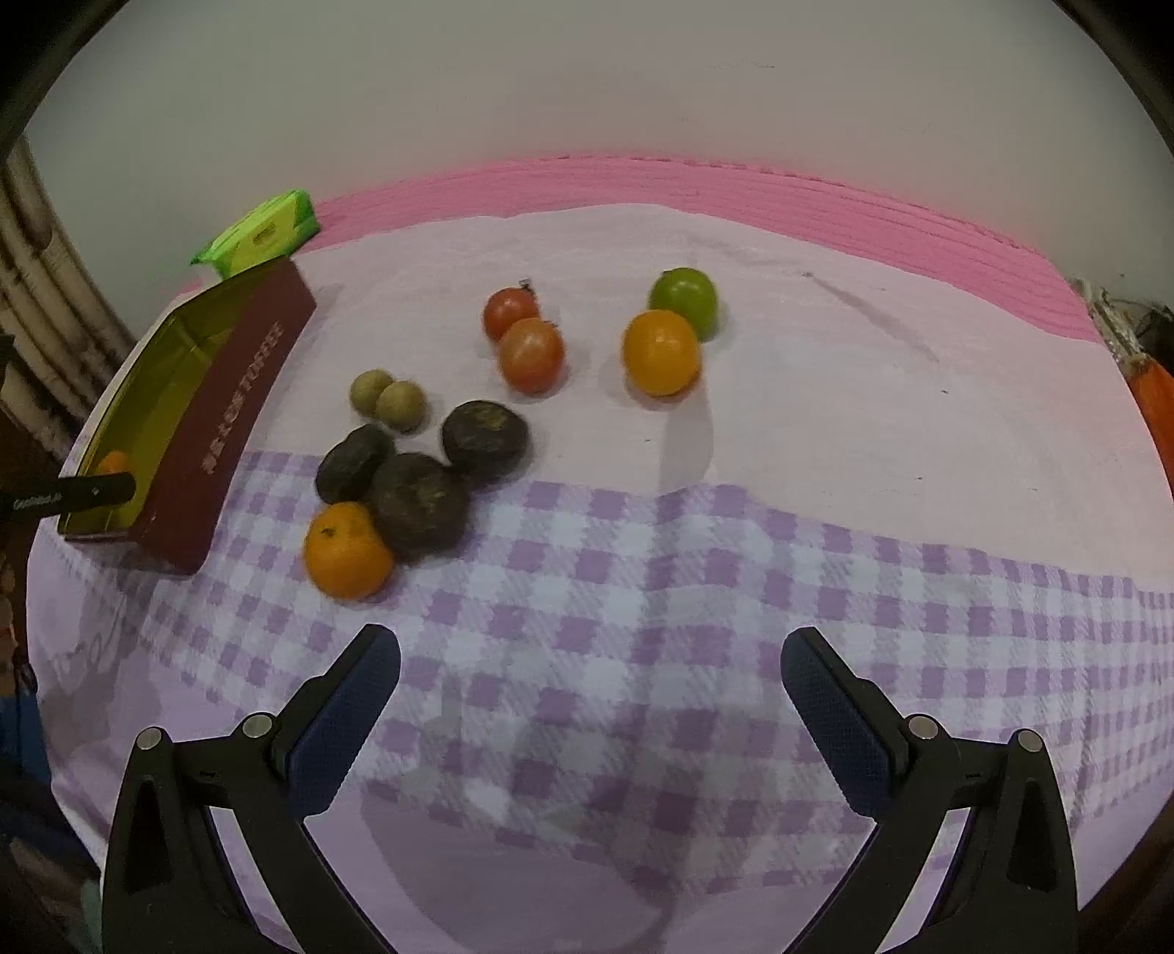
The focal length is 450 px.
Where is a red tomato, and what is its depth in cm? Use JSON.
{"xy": [532, 352], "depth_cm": 19.0}
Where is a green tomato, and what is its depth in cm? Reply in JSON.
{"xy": [687, 293], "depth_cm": 19.4}
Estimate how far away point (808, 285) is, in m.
0.233
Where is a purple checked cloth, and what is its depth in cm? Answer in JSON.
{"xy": [588, 700], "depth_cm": 14.1}
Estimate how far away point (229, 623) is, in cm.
16.1
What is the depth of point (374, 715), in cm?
8.8
